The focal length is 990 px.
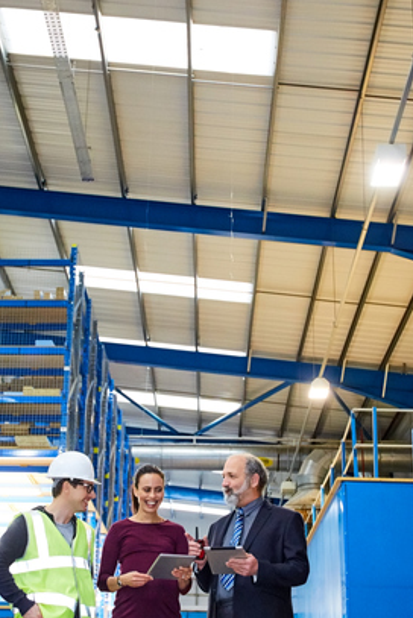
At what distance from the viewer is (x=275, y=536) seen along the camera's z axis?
197 inches

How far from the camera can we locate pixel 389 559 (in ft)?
42.5

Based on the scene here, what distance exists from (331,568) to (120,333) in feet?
30.2

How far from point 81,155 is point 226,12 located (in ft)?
9.86

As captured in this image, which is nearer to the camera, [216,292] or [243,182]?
[243,182]

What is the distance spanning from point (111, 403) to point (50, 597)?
12.6m

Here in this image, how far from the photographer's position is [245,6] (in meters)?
12.1

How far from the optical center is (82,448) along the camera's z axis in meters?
12.6

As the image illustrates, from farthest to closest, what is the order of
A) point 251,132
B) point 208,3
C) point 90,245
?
1. point 90,245
2. point 251,132
3. point 208,3

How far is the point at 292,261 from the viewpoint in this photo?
1765 centimetres

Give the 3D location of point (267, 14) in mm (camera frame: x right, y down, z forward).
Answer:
(738, -3545, 12184)

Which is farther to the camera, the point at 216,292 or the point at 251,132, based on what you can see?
the point at 216,292

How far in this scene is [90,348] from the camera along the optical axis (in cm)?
1369

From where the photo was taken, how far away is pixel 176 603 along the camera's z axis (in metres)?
4.83

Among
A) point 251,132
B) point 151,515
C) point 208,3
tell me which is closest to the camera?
point 151,515

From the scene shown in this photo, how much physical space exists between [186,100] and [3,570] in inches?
401

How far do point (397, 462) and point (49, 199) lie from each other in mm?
9677

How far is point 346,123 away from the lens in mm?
13776

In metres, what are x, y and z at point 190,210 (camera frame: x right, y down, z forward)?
(-0.26, -1.60, 16.21)

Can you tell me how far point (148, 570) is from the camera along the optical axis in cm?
494

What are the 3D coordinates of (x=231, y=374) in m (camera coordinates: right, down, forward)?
(0.55, 1.45, 21.91)

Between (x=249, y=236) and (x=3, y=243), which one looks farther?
(x=3, y=243)

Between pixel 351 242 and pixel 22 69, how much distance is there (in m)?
5.61
